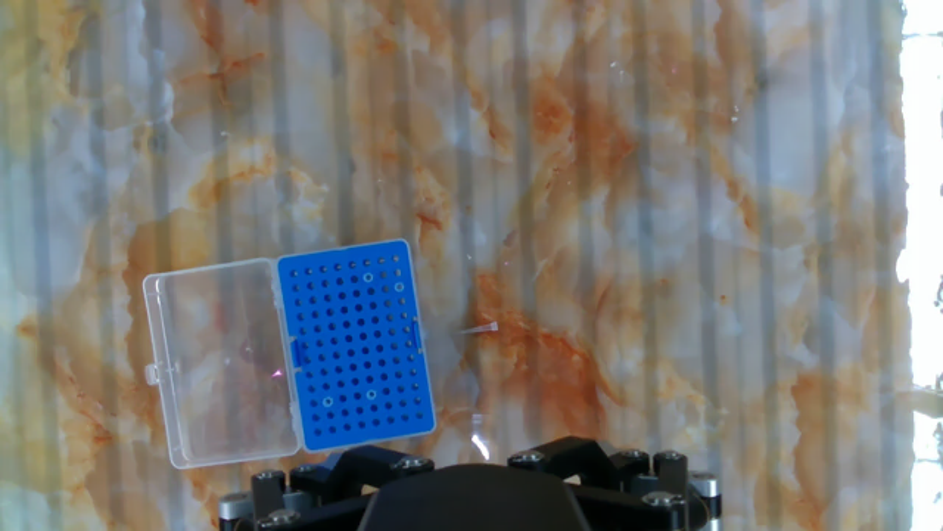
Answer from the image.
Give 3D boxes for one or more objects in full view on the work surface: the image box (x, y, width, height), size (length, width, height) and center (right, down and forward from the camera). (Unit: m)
- blue pipette tip box: [143, 240, 293, 229], [0.184, 0.131, 0.036], [-0.122, 0.060, 0.433] m

